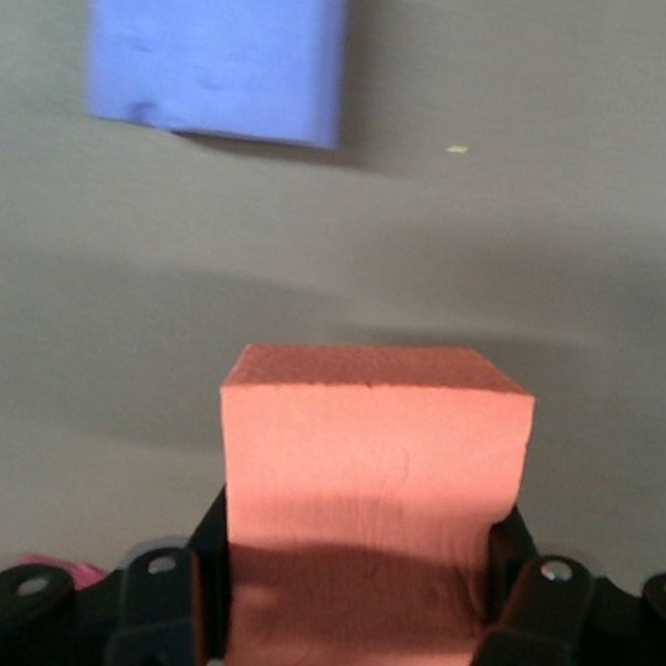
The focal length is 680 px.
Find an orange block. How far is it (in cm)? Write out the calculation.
Position in the image: (373, 457)
Endpoints: (229, 516), (502, 516)
Size in pixels = 502 - 229 = 273 px
Physical size ≈ 5.1 cm
Distance from the camera = focal length * physical size / size in pixels = 680 * 5.1 / 273 = 12.7 cm
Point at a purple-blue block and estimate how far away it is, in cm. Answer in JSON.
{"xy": [218, 0], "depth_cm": 17.9}
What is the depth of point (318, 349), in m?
0.170
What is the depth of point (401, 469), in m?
0.125
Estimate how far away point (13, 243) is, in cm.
24.7
